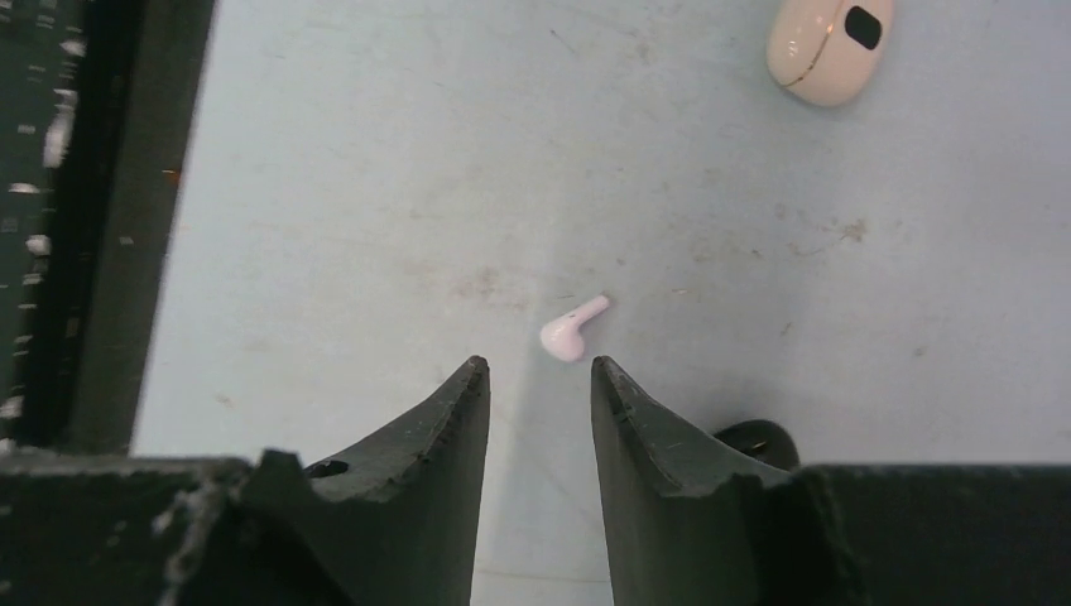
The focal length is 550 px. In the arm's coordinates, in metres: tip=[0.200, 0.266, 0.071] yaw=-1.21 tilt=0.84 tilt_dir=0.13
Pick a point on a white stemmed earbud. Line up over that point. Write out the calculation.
White stemmed earbud: at (560, 335)
Spot straight below the gripper: (499, 338)
Error right in the image ≈ 0.022 m
Error up in the image ≈ 0.001 m
Image right, in the arm's axes = (cos(yaw), sin(yaw)) = (cos(-1.21), sin(-1.21)) = (0.353, -0.936)
Image up, in the arm's axes = (-sin(yaw), cos(yaw)) = (0.936, 0.353)
Move = error right × image right + error up × image up = 0.022 × (0.353, -0.936) + 0.001 × (0.936, 0.353) = (0.009, -0.020) m
Target = tip + move = (0.200, 0.266) + (0.009, -0.020) = (0.209, 0.246) m
Length of the move = √(0.009² + (-0.020)²) = 0.022 m
Already lined up (within 0.02 m)? 0.022 ≥ 0.02, so no
